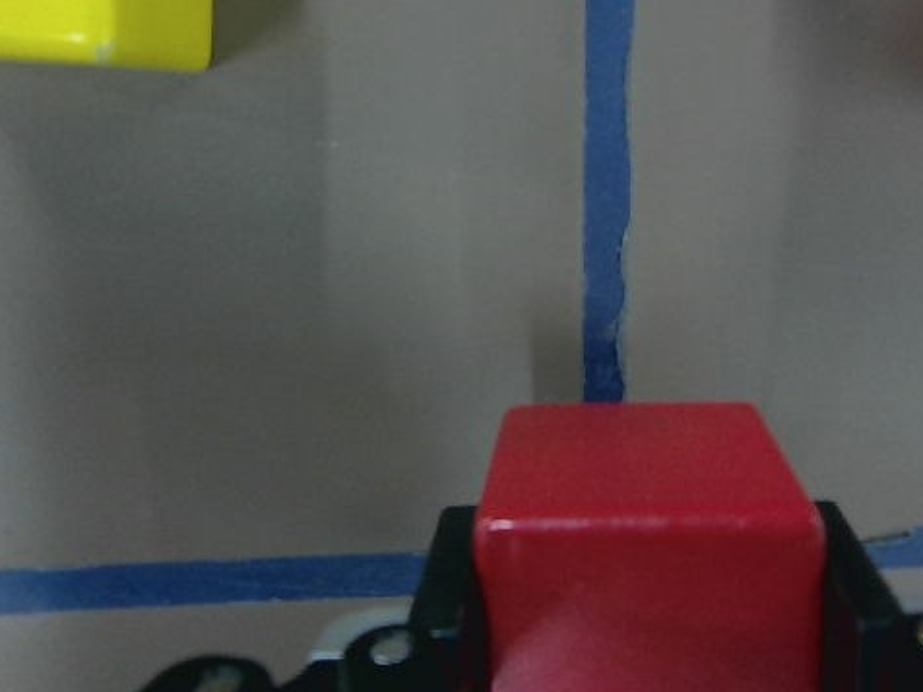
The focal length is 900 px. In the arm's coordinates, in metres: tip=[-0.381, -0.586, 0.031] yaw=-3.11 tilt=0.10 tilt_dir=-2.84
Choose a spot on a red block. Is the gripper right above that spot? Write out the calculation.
Red block: at (646, 520)
Where the gripper would land: (635, 552)
Gap right in the image ~ -0.003 m
Gap up in the image ~ 0.019 m
Image right, in the arm's axes = (cos(yaw), sin(yaw)) = (cos(-3.11), sin(-3.11)) = (-1.000, -0.032)
Image up, in the arm's axes = (-sin(yaw), cos(yaw)) = (0.032, -1.000)
Move = gap right * image right + gap up * image up = -0.003 * (-1.000, -0.032) + 0.019 * (0.032, -1.000) = (0.004, -0.019) m
New position = tip + move = (-0.381, -0.586) + (0.004, -0.019) = (-0.377, -0.605) m
Length of the move = sqrt(0.004**2 + (-0.019)**2) = 0.019 m
Lined up (within 0.02 m)? 0.019 < 0.02, so yes
